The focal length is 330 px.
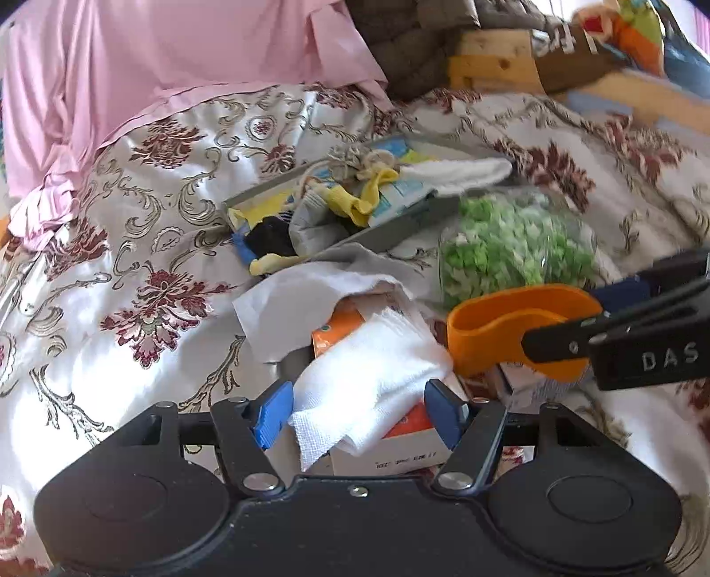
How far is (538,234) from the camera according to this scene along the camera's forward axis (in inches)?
9.61

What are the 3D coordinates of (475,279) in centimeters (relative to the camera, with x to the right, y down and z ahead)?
(9.0, -2.1, 24.7)

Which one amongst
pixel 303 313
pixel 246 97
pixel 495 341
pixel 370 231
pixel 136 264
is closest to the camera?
pixel 495 341

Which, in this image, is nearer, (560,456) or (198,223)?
(560,456)

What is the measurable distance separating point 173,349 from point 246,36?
37.52 inches

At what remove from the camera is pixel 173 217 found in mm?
428

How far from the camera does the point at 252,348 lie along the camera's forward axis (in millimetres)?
222

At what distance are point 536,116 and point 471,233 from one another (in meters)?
0.34

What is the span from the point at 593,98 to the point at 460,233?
0.46 metres

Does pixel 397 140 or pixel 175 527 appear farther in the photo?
pixel 397 140

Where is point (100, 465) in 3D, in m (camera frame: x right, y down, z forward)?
(-0.059, 0.036, 0.052)

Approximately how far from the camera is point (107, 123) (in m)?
0.60

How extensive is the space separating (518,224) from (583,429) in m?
0.22

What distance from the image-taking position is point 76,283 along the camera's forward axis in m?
0.30

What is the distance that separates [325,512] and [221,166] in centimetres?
56.4

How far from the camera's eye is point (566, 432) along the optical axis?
0.08 meters

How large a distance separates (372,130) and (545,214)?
454mm

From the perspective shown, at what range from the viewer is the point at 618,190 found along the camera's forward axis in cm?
28.3

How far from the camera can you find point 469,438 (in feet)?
0.25

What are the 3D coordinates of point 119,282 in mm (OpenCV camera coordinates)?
(-310, -31, 346)

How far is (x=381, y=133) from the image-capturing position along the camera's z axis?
59.0 cm

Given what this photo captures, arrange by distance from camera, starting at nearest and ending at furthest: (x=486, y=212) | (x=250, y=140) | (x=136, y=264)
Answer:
(x=486, y=212) → (x=136, y=264) → (x=250, y=140)

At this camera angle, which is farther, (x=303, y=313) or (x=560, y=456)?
(x=303, y=313)
